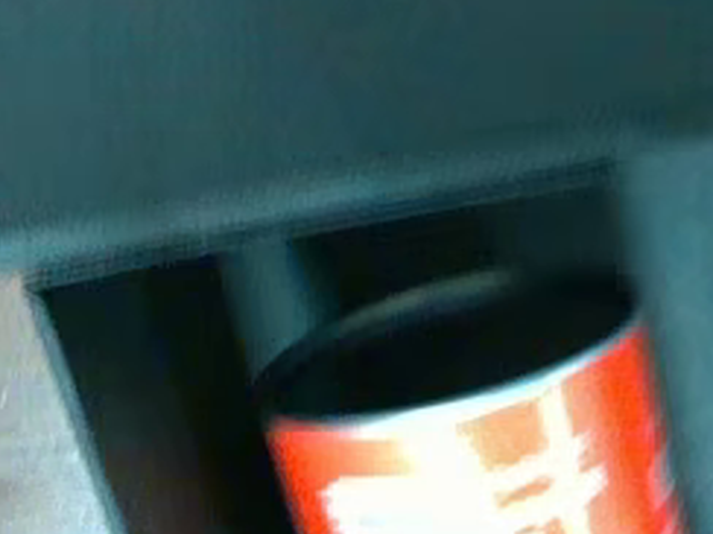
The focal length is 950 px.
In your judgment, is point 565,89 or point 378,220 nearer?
point 565,89

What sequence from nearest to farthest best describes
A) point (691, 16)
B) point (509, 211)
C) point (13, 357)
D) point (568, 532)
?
point (691, 16) < point (568, 532) < point (509, 211) < point (13, 357)

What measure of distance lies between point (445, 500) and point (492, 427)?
0.013 metres

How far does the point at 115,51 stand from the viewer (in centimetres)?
11.9

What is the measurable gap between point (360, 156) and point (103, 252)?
0.109ft

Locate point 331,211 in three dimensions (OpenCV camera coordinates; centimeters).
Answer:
(-0.3, -0.7, 11.5)

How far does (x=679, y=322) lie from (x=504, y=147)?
0.103 metres

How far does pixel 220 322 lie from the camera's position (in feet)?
0.648

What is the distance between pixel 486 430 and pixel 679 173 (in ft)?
0.276

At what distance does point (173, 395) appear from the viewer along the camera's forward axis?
0.542ft

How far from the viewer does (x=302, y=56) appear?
0.115 m

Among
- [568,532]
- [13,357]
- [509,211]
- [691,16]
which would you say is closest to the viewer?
[691,16]

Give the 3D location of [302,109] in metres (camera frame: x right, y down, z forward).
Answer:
(-0.006, -0.018, 0.115)

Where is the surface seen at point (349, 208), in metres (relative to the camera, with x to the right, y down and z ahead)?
(0.000, -0.007, 0.115)

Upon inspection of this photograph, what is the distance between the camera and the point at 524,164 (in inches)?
4.34

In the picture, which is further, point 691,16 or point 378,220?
point 378,220

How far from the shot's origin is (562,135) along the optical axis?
0.360 feet

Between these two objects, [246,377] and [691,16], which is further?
[246,377]

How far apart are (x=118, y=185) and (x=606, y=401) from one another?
0.246 feet

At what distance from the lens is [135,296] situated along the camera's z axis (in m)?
0.160

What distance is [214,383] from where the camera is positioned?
0.186 m

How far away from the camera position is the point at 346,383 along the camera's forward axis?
14.9cm
